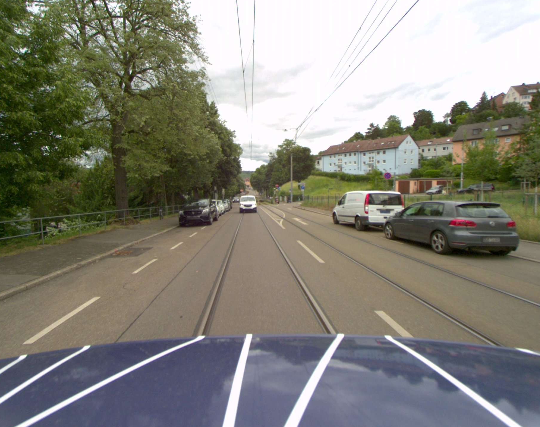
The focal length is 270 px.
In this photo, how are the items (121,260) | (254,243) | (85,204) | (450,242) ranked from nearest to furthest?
(450,242) → (121,260) → (254,243) → (85,204)

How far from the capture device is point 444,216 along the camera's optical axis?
7.54 m

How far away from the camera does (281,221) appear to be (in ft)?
60.6

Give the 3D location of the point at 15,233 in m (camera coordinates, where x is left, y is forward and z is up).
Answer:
(19.69, 19.50, -1.54)

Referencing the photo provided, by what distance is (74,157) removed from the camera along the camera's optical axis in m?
7.15

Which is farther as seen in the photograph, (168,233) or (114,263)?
(168,233)

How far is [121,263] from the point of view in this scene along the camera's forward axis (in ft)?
24.9

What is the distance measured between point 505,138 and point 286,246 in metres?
71.6

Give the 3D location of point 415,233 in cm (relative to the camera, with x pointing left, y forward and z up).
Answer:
(-433, 854, -57)

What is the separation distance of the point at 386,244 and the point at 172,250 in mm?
7523

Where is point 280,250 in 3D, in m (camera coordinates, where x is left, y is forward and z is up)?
(-0.29, 8.79, -1.16)

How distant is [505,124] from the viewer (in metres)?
59.7

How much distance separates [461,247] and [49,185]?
1099 cm

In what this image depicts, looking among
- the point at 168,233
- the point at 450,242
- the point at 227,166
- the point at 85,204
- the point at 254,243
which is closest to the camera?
the point at 450,242

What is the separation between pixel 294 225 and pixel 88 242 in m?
10.6

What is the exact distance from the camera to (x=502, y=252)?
6947mm

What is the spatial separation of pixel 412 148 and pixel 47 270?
89818mm

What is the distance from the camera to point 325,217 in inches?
907

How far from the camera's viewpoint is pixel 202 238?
37.9ft

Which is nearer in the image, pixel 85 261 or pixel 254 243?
pixel 85 261

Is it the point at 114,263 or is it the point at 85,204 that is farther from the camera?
the point at 85,204

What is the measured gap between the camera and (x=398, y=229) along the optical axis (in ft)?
31.1

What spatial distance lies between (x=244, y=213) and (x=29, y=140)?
69.6 feet
